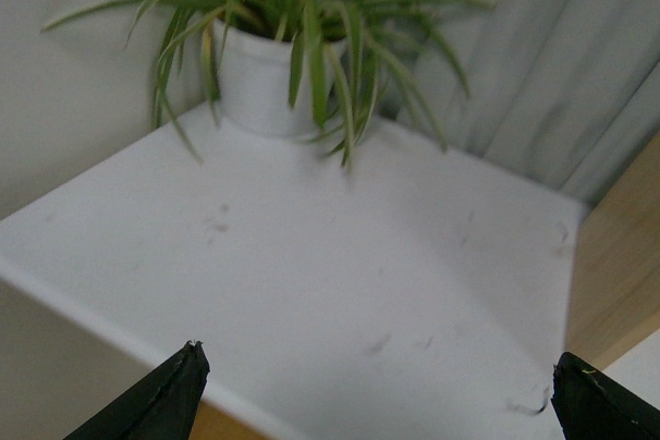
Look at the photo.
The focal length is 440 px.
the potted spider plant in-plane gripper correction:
Left 3 cm; up 5 cm
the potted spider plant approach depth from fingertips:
42 cm
